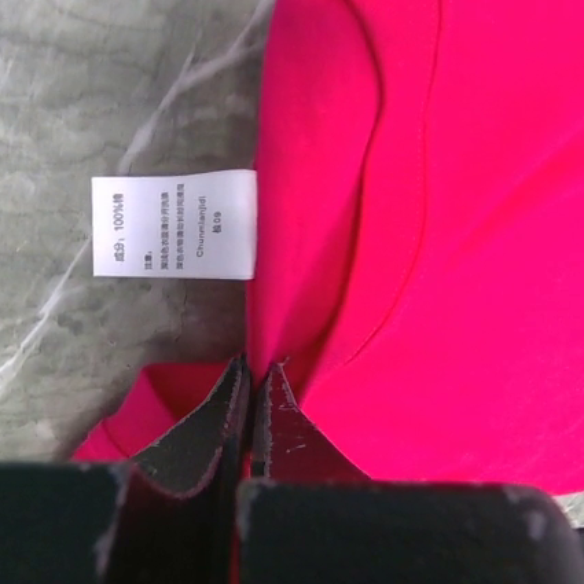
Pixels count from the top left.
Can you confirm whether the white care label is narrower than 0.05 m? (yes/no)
Yes
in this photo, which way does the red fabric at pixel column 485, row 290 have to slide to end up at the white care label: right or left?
Left
